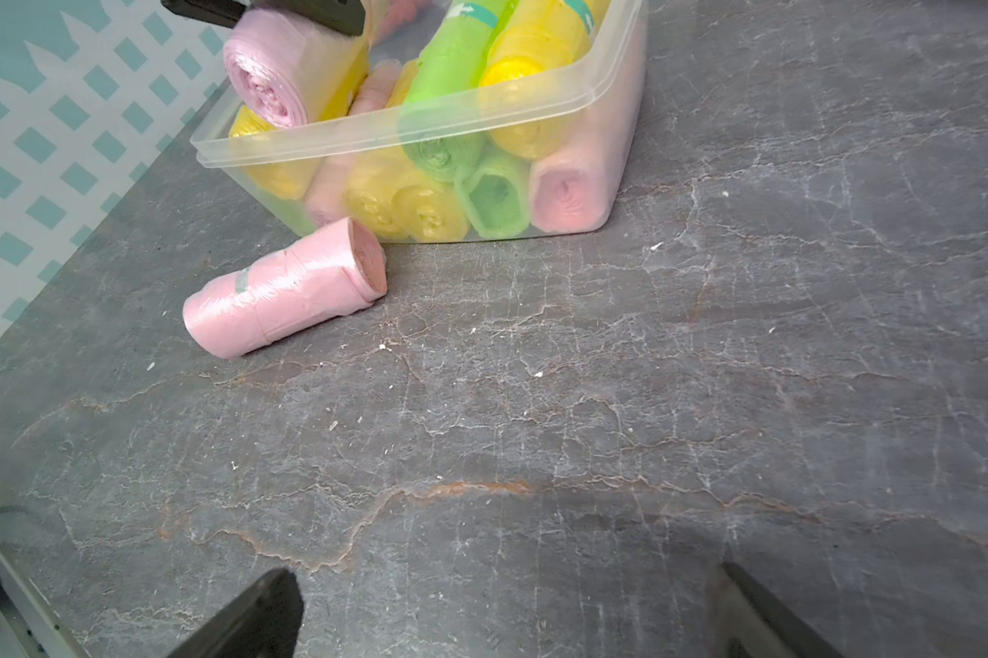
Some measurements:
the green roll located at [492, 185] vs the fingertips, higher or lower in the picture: higher
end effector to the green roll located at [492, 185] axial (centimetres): 19
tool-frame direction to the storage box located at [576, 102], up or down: up
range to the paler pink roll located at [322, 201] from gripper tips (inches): 11
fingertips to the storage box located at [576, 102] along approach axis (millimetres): 144
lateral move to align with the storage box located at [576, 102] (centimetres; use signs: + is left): -3
